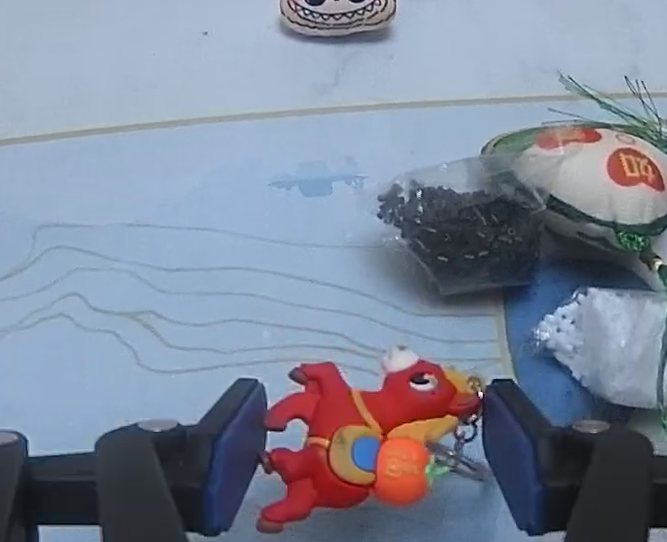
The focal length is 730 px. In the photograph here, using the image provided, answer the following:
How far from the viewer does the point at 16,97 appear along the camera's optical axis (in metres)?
0.299

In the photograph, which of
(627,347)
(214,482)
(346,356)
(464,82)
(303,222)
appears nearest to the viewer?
(214,482)

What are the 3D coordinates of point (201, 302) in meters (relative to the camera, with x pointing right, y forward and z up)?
(-0.044, 0.241, -0.011)

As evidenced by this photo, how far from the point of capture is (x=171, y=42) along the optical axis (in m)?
0.328

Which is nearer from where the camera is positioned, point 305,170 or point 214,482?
point 214,482

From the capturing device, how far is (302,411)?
0.156m

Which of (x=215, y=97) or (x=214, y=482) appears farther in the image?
(x=215, y=97)

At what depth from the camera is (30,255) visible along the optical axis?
0.812 feet

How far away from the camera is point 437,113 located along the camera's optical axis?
0.308m

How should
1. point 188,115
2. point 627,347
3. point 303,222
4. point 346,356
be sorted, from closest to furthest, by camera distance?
point 627,347, point 346,356, point 303,222, point 188,115

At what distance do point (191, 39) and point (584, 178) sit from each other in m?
0.197

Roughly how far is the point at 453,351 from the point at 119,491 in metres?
0.163

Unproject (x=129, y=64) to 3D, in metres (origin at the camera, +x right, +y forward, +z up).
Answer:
(-0.095, 0.317, 0.093)

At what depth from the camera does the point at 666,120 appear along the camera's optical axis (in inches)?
12.62

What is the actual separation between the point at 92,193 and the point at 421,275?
0.420 ft

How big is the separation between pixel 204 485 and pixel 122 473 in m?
0.019

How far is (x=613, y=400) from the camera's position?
0.682 feet

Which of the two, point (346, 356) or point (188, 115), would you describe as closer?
point (346, 356)

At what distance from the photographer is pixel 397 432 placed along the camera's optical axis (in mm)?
154

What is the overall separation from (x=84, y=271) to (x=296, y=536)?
118 millimetres

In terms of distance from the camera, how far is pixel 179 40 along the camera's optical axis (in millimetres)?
329

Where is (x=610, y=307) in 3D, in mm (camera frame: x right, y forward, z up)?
(85, 213, -12)

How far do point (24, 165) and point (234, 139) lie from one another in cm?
8.7
